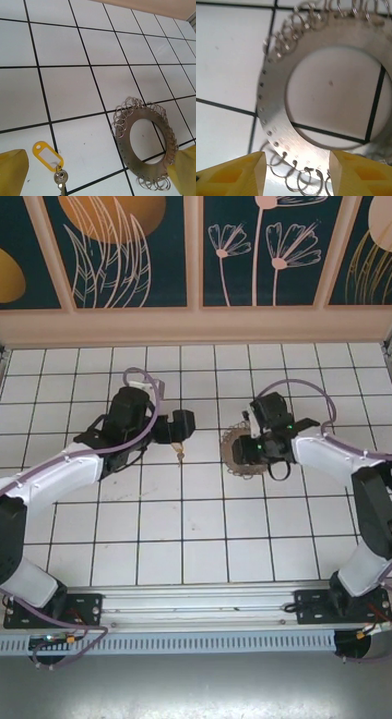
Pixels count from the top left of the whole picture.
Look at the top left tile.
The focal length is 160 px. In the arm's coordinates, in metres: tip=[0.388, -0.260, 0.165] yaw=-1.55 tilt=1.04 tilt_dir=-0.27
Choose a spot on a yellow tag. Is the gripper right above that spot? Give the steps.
Yellow tag: pixel (47, 151)
Going straight down, the gripper lands at: (50, 174)
Gap right in the image ~ -0.009 m
Gap up in the image ~ 0.028 m
Image right, in the arm's axes = (cos(yaw), sin(yaw)) = (cos(-1.55), sin(-1.55)) = (0.021, -1.000)
Image up, in the arm's axes = (-sin(yaw), cos(yaw)) = (1.000, 0.021)
Move = gap right * image right + gap up * image up = -0.009 * (0.021, -1.000) + 0.028 * (1.000, 0.021) = (0.028, 0.010) m
Goal = tip + move = (0.388, -0.260) + (0.028, 0.010) = (0.416, -0.250) m
Length of the move = sqrt(0.028**2 + 0.010**2) = 0.030 m
Lined up (within 0.02 m)? 0.030 >= 0.02, so no
